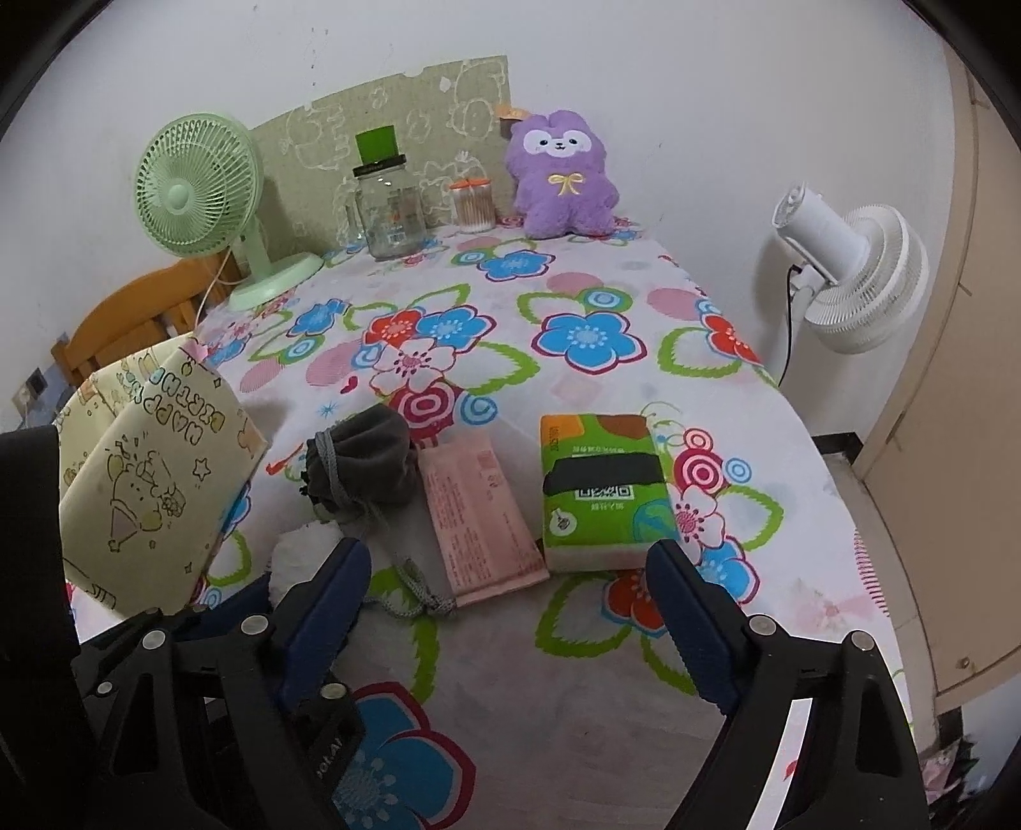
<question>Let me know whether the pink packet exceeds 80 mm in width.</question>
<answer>no</answer>
